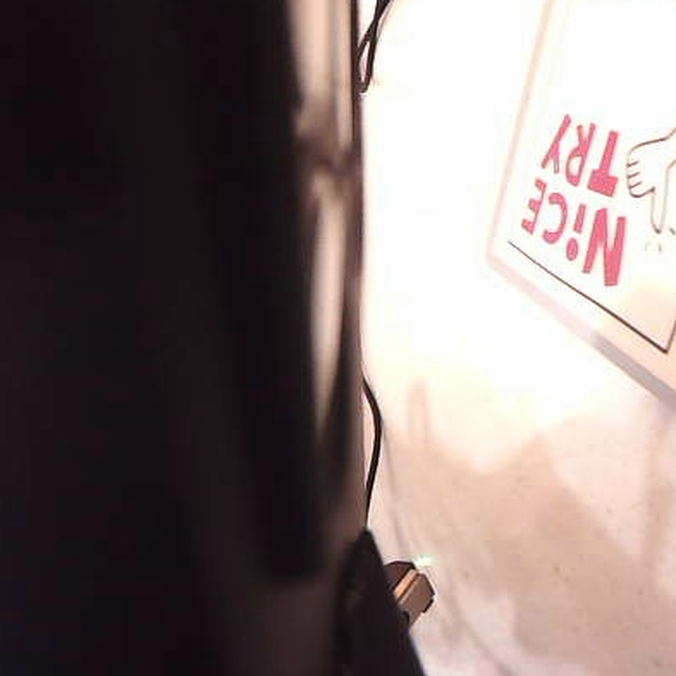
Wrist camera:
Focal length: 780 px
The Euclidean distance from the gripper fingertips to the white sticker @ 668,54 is 14 centimetres.
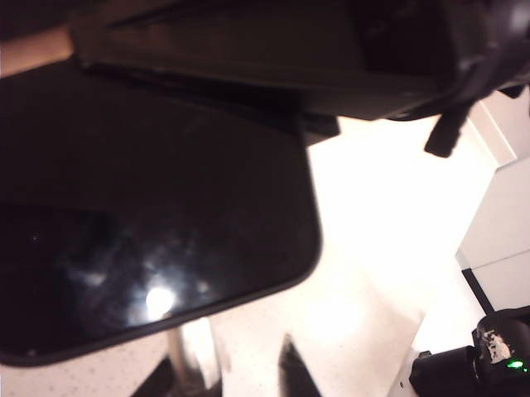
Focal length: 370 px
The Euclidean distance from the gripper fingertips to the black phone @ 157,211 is 4 centimetres.
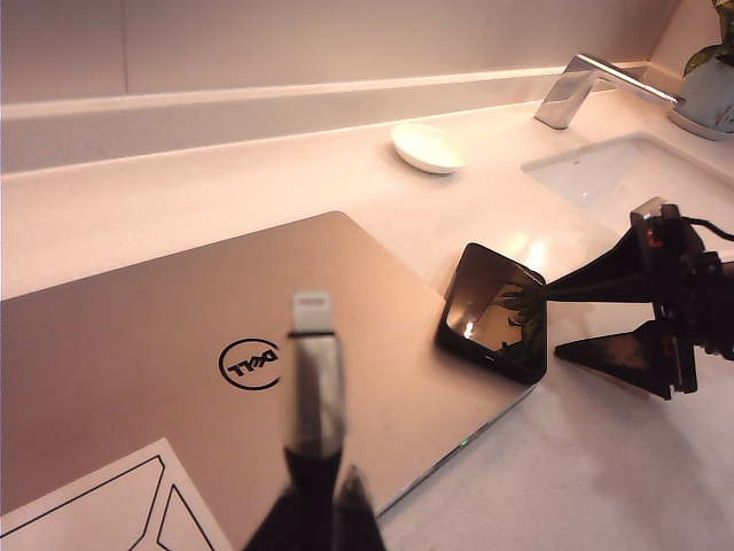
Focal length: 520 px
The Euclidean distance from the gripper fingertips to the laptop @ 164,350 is 24 centimetres.
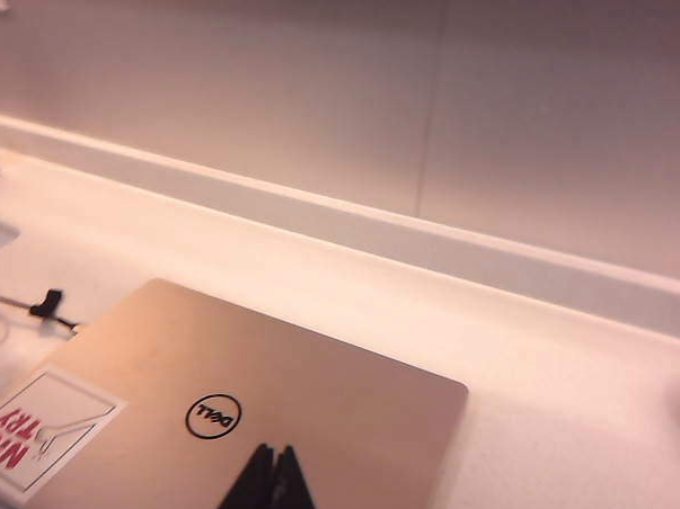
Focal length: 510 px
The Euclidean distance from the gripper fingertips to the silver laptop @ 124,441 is 31 centimetres.
